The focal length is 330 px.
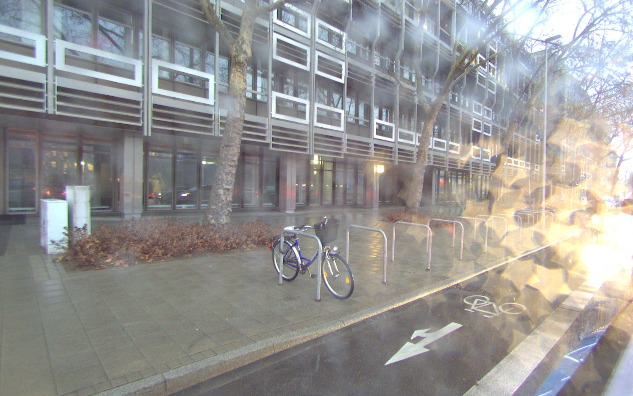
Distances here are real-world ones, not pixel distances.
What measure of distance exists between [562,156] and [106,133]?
58.5 meters

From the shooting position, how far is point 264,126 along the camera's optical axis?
46.3 ft

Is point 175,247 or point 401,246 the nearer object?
point 175,247

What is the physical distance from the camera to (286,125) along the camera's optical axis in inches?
588

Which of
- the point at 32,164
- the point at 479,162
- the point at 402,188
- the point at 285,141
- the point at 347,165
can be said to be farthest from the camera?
the point at 479,162

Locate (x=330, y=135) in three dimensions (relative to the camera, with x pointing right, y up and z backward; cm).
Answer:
(105, 318, -1845)

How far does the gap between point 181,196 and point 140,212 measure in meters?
15.7

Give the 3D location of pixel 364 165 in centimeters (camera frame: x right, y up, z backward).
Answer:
(436, 232, -2761)

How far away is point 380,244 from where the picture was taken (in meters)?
8.81

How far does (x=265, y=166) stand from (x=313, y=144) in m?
8.23

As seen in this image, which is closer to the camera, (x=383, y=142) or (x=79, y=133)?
(x=79, y=133)

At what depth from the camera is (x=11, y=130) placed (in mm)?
11765

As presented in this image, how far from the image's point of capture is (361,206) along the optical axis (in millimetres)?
23463

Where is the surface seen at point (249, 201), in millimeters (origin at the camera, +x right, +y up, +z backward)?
(-3769, -395, -19624)

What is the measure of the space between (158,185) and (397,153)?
907 inches

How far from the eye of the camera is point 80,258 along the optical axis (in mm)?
5483

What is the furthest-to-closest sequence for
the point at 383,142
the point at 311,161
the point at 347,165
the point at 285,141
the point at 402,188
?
the point at 402,188 → the point at 347,165 → the point at 311,161 → the point at 383,142 → the point at 285,141

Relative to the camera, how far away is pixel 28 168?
12129mm

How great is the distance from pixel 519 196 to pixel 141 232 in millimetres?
40041

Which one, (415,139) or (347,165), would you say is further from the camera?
(347,165)

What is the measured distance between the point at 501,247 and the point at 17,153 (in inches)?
857

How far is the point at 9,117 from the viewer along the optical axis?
32.4 ft

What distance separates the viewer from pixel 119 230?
703 cm
